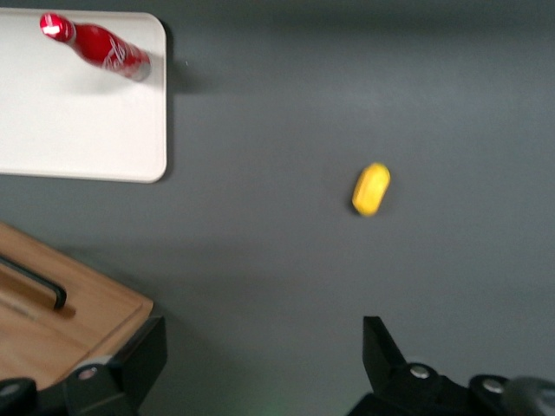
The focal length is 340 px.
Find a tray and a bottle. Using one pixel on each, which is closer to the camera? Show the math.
Tray: pixel (75, 120), depth ≈ 56.1 cm
Bottle: pixel (95, 43), depth ≈ 41.9 cm
Depths: 41.9 < 56.1
Closer: bottle
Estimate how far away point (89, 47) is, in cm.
41.3
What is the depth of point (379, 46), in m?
0.52
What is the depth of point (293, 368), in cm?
62.5
